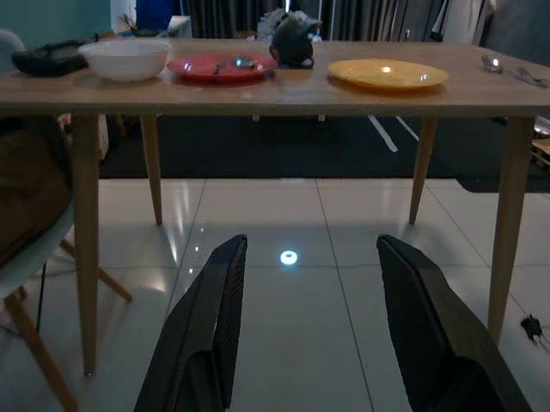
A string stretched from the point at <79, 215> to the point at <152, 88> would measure 31 cm.
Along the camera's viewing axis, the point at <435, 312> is 8 cm out.
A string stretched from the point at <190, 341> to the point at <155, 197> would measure 135 cm.
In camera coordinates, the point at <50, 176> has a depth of 74 cm.
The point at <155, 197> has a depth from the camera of 135 cm.
